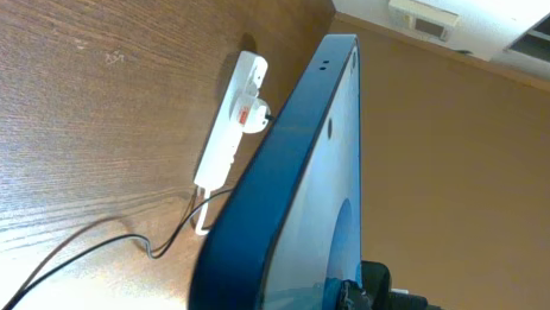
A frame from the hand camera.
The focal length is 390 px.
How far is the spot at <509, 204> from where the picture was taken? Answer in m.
0.780m.

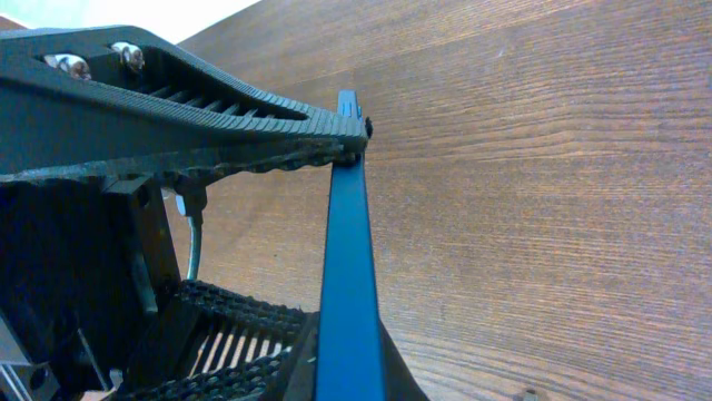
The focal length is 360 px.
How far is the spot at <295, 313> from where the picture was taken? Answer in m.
0.140m.

